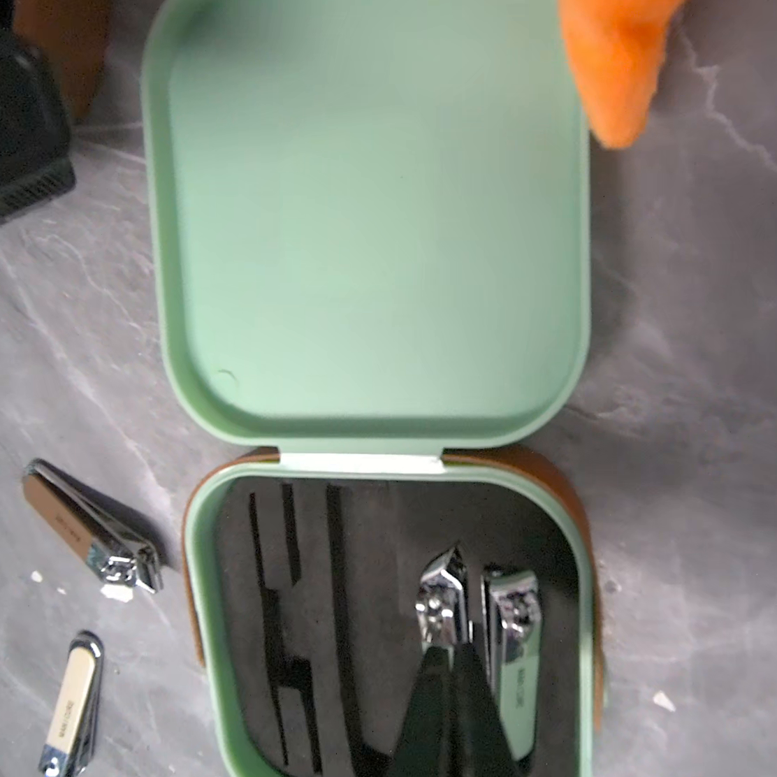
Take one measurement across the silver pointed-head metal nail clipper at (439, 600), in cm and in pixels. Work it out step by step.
True size ≈ 1.4 cm
Endpoints: (415, 602), (466, 599)
Size in the image = √((466 - 415)² + (602 - 599)²) = 51 px
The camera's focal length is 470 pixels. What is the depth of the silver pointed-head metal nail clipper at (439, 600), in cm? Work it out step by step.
Distance from the camera = focal length · true size / size in the image = 470 · 1.4 / 51 = 12.9 cm
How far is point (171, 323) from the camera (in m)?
0.125
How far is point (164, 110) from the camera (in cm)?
11.6
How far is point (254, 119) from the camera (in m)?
0.112
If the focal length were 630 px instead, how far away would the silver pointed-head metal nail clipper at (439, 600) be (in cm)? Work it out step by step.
Distance from the camera = focal length · true size / size in the image = 630 · 1.4 / 51 = 17.3 cm
